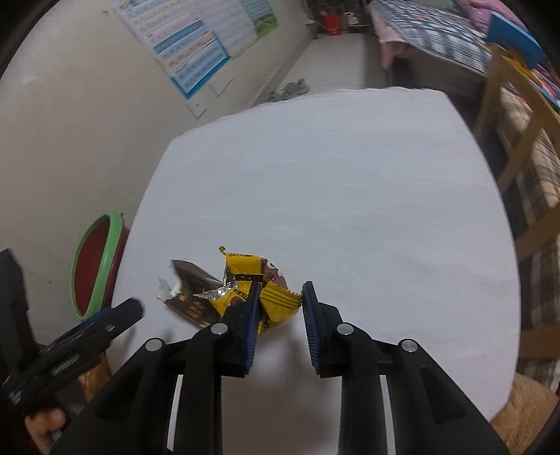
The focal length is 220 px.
How far into the scene is the crinkled yellow snack wrapper seen at [277, 298], counting from the camera? Use inches. Leave out the unit.
Answer: 5
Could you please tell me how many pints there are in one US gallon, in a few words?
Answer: Eight pints
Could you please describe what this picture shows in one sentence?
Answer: A black two-fingered gripper is at a crinkled yellow and brown wrapper over a white table, with papers on the wall to the left and a wooden chair to the right.
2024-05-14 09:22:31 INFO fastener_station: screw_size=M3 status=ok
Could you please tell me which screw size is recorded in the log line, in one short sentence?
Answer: The recorded screw size is M3.
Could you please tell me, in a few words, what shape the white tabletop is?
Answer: Rectangular with rounded corners
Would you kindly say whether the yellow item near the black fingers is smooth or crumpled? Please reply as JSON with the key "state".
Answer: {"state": "crumpled"}
From the crinkled yellow snack wrapper seen at [277, 298], how far is the spot at pixel [358, 74]? Use inches. Leave out the unit.
Answer: 58
What is the true 3D distance from the spot at pixel [245, 115] to the spot at pixel [244, 314]? Use inches. Leave out the unit.
Answer: 13
Estimate, in the real 3D scene, the distance from the spot at pixel [288, 78] to the spot at pixel [379, 295]. Use inches. Leave out the unit.
Answer: 61
